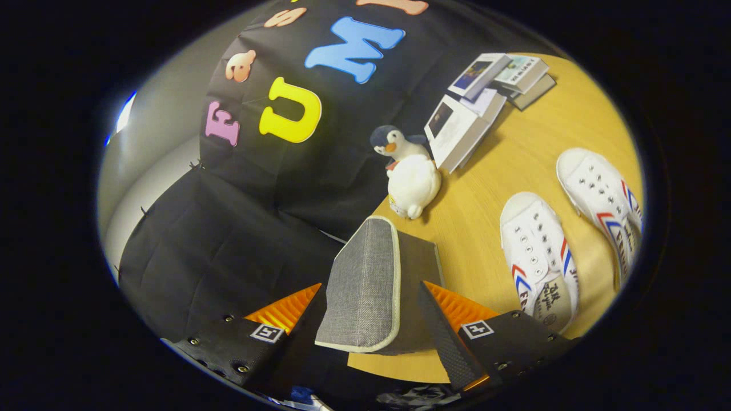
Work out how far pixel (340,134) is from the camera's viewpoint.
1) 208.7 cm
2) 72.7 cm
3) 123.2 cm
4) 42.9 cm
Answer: 2
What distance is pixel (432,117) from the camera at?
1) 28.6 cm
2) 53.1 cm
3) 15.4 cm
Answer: 2
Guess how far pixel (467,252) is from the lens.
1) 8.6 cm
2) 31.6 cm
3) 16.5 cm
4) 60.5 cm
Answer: 2
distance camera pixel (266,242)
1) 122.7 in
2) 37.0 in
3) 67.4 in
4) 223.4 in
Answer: 2
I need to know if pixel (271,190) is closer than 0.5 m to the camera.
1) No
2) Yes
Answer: 1
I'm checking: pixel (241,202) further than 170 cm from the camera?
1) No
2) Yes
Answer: 1
